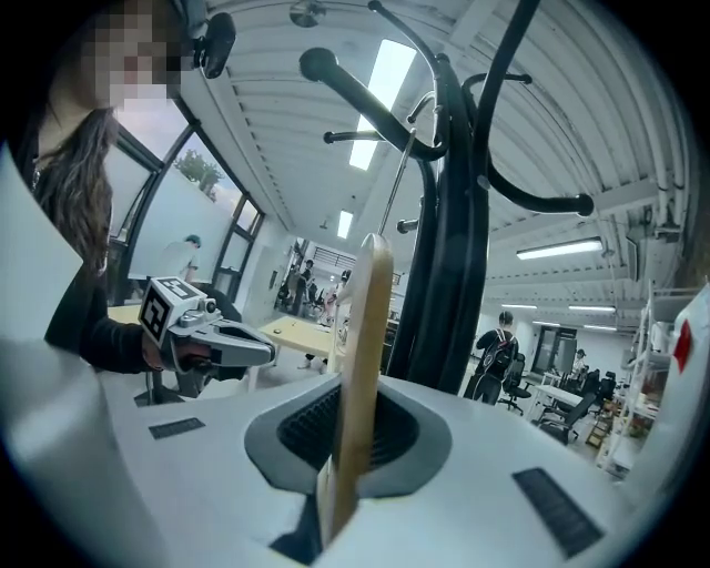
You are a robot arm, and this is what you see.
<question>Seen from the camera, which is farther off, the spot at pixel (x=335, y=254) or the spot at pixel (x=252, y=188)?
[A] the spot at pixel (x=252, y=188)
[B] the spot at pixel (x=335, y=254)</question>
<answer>[B] the spot at pixel (x=335, y=254)</answer>
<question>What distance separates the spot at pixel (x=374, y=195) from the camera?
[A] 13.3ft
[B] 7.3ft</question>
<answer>[B] 7.3ft</answer>
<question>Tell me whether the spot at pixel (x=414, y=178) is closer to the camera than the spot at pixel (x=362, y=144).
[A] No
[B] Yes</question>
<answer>[A] No</answer>
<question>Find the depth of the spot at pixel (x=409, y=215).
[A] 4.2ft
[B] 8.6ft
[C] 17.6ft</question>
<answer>[B] 8.6ft</answer>
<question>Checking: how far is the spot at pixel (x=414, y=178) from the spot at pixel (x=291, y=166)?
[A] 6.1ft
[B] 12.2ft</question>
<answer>[A] 6.1ft</answer>
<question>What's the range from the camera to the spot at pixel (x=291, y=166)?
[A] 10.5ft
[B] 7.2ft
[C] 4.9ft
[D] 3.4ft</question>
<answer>[B] 7.2ft</answer>
